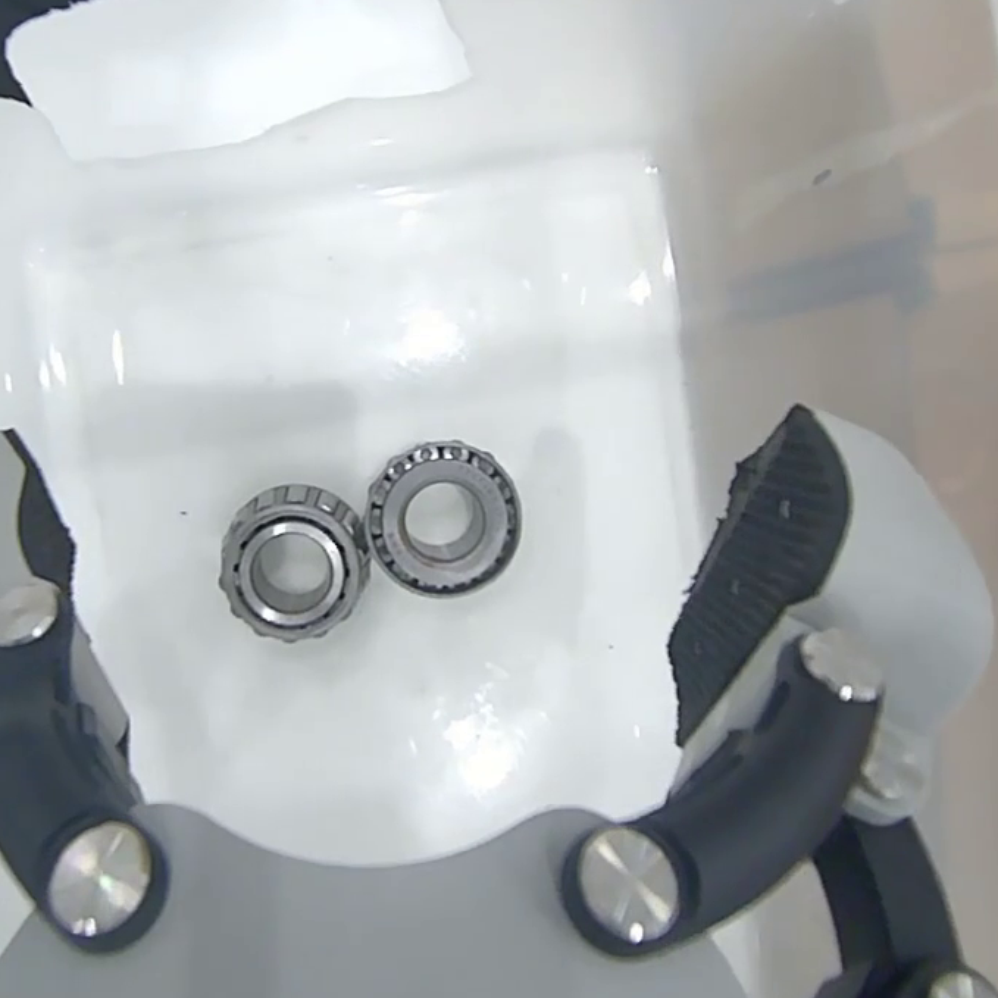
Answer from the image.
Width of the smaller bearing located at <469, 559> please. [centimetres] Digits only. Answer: 3.6
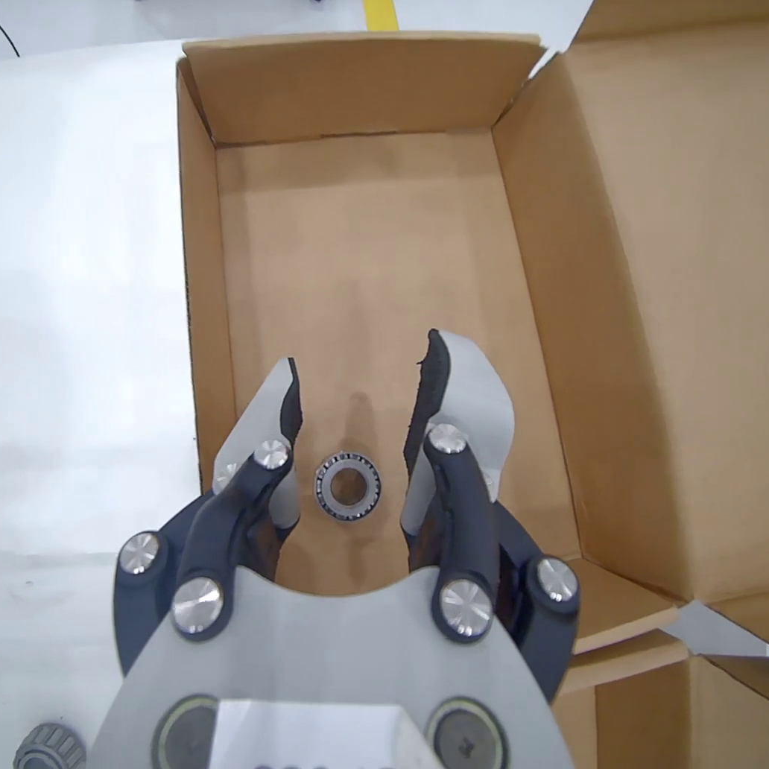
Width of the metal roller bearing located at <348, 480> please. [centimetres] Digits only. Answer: 3.6
